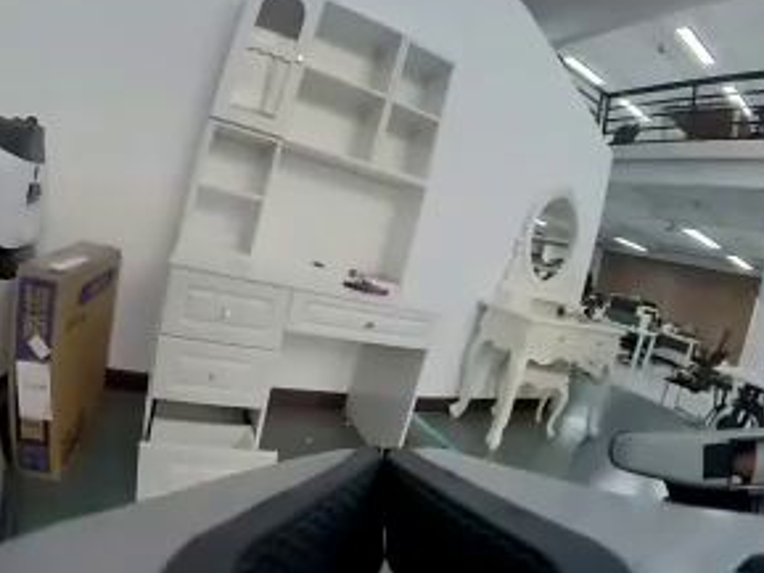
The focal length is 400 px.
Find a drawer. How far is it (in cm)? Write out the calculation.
Position in the image: (210, 307)
Endpoints: (167, 301), (285, 320)
Span in the image = √((285 - 167)² + (320 - 301)²) = 120 px
True span ≈ 37.1 cm
Distance from the camera = focal length × true span / span in the image = 400 × 37.1 / 120 = 123.7 cm
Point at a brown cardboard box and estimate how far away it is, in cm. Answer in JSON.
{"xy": [64, 294], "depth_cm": 92.5}
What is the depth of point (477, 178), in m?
2.225
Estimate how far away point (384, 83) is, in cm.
172.9
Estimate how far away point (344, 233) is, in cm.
194.6
